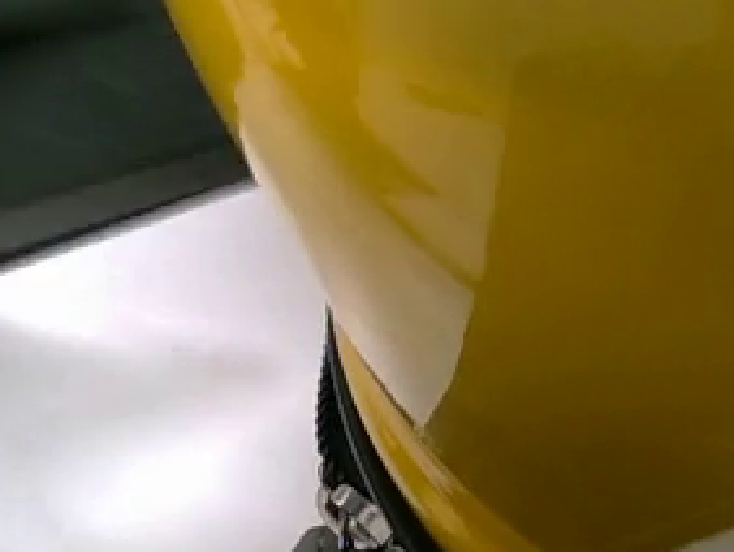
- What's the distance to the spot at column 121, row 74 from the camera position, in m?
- 0.14 m
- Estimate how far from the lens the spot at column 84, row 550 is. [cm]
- 28 cm
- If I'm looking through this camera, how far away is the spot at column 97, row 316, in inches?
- 13 in
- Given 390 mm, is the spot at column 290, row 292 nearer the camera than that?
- yes
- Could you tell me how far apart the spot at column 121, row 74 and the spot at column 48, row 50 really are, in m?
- 0.01 m
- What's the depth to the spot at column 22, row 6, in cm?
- 13 cm
